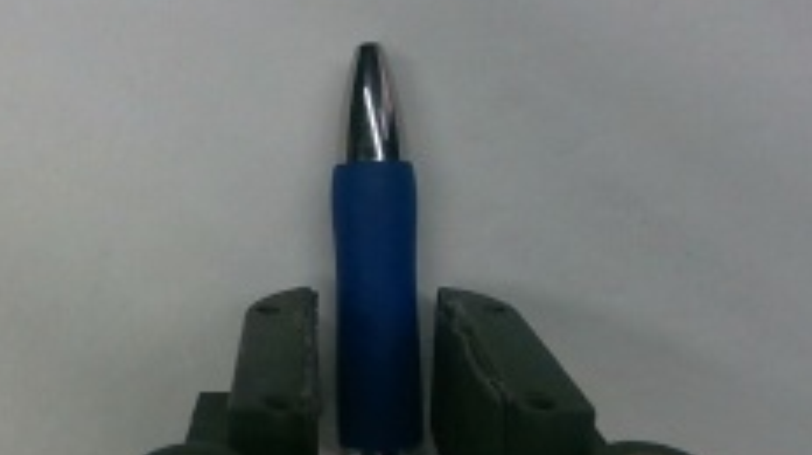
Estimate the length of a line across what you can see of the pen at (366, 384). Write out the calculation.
True span ≈ 1.0 cm
Edges: (337, 386), (417, 383)
Span in pixels = √((417 - 337)² + (386 - 383)²) = 80 px
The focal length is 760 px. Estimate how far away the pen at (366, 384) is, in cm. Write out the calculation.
Distance from the camera = focal length × true span / span in pixels = 760 × 1.0 / 80 = 9.5 cm
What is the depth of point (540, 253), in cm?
11.4
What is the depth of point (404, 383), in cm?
9.7
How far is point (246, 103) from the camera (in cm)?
11.5
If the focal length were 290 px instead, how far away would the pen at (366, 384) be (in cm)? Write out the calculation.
Distance from the camera = focal length × true span / span in pixels = 290 × 1.0 / 80 = 3.6 cm
